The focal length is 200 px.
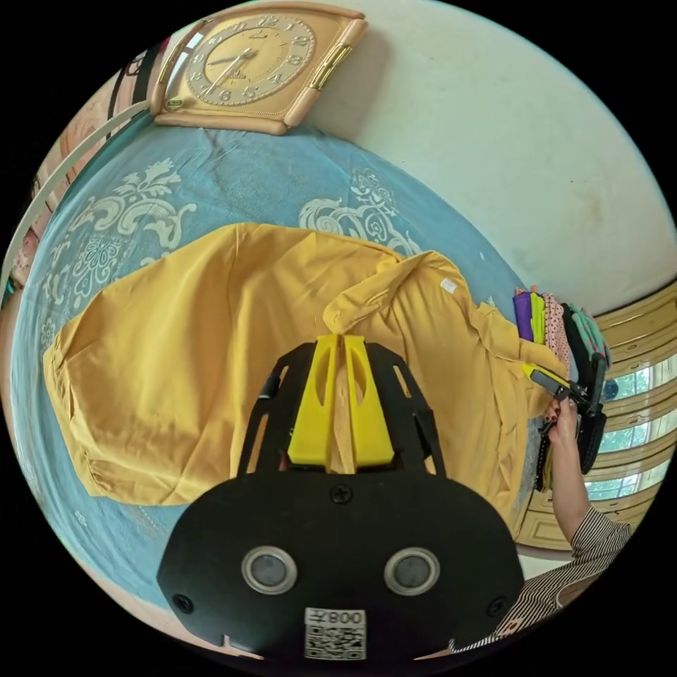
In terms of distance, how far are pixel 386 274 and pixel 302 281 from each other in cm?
11.4

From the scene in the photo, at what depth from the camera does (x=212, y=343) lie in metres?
0.165

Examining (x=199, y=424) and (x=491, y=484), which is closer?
(x=199, y=424)

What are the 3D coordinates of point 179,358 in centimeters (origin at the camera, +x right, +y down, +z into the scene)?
(-14.4, 1.3, 14.2)

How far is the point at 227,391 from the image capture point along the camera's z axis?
0.168 meters

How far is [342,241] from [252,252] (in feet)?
0.403

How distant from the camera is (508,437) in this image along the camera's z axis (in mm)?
360

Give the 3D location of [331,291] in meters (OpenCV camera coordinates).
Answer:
(-0.011, -0.065, 0.241)

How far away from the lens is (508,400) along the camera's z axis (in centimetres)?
39.4

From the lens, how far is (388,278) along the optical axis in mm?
256

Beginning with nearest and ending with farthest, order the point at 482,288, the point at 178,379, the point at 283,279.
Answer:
the point at 178,379 < the point at 283,279 < the point at 482,288

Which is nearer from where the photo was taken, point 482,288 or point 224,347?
point 224,347

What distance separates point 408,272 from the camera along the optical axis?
0.278 meters

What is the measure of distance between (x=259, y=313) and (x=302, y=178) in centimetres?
26.9

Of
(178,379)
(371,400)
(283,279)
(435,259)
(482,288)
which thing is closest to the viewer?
(371,400)

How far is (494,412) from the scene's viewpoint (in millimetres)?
352

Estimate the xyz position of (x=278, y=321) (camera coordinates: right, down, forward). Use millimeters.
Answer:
(-65, -24, 202)

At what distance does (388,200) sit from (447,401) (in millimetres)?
410

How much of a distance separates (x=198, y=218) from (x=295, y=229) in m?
0.137

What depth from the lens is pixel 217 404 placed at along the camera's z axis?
16.0 cm

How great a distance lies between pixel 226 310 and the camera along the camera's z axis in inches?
6.97

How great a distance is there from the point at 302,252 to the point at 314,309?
7.4 cm

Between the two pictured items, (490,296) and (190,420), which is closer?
(190,420)
